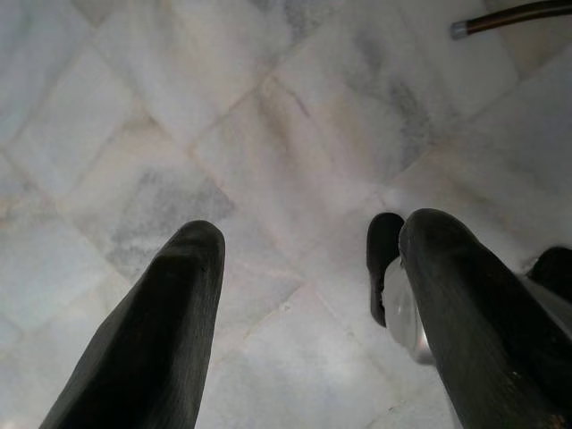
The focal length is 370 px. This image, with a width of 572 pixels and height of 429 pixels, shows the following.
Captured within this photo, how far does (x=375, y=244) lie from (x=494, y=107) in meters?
0.297

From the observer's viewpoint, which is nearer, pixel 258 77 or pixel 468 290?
pixel 468 290

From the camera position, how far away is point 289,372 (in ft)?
2.192

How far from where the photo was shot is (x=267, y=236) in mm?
653

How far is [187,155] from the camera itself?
2.153ft

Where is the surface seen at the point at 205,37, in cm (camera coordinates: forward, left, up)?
(64.1, 14.6, 31.0)

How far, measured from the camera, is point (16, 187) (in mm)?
691

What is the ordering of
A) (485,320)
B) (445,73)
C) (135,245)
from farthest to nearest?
1. (135,245)
2. (445,73)
3. (485,320)

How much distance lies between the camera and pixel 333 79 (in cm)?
62.7

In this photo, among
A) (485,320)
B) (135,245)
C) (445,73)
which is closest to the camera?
(485,320)

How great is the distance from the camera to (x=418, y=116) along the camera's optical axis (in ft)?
2.030

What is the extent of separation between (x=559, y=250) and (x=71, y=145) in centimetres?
86.3

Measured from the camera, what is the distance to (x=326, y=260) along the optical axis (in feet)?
2.122

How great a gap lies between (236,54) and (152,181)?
0.267 metres

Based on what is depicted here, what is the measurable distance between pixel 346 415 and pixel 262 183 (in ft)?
1.437

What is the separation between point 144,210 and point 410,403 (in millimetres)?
583

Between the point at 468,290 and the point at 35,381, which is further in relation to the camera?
the point at 35,381

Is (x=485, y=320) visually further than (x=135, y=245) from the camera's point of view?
No

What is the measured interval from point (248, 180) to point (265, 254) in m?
0.134

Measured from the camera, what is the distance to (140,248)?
26.62 inches

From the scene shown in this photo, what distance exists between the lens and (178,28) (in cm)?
64.4

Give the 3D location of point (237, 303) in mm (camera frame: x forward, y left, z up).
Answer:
(667, 93, -156)

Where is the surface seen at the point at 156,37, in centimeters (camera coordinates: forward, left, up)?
(64.8, 23.2, 31.2)
